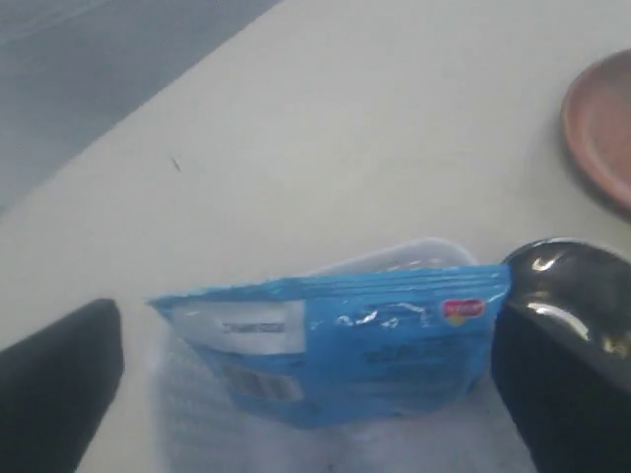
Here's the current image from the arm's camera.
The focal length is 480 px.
[request] Need depth of the packet located at (345, 345) from the camera. Use mm.
[reply] 171 mm
[request] Need depth of the spot at (366, 156) from the camera. Use mm.
[reply] 355 mm
[request] Need depth of the spot at (476, 132) from the camera. Use mm.
[reply] 348 mm
[request] Need depth of the spot at (353, 137) from the camera. Use mm.
[reply] 366 mm
[request] Need depth of the spot at (317, 449) from the camera. Use mm.
[reply] 263 mm
[request] Need depth of the spot at (608, 99) from the camera. Use mm.
[reply] 325 mm
[request] For the log: distance between the spot at (366, 156) and the spot at (317, 449)? Use mm.
[reply] 196 mm
